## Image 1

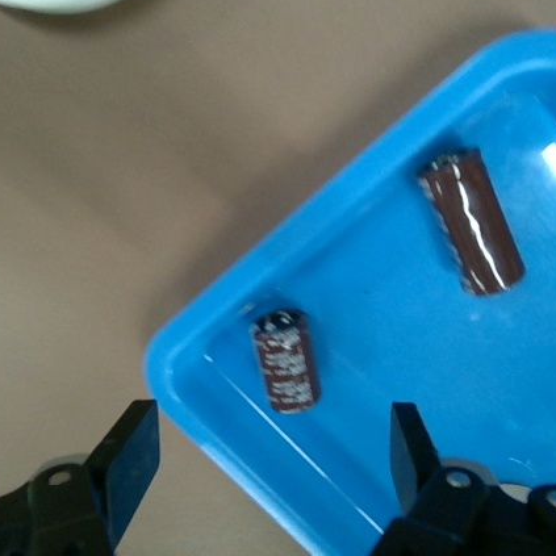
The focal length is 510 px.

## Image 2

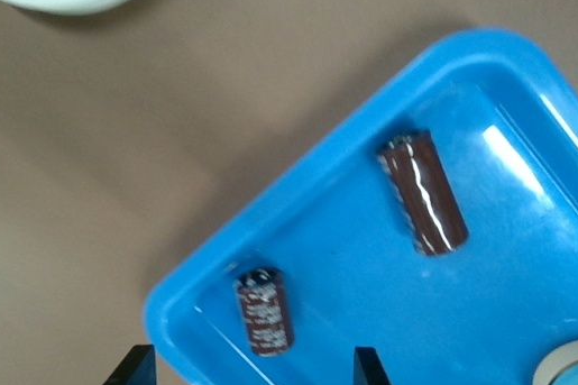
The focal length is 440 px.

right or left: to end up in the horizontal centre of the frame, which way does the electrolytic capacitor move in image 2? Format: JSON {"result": "left"}
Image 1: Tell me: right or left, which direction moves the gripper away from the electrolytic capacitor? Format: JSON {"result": "left"}
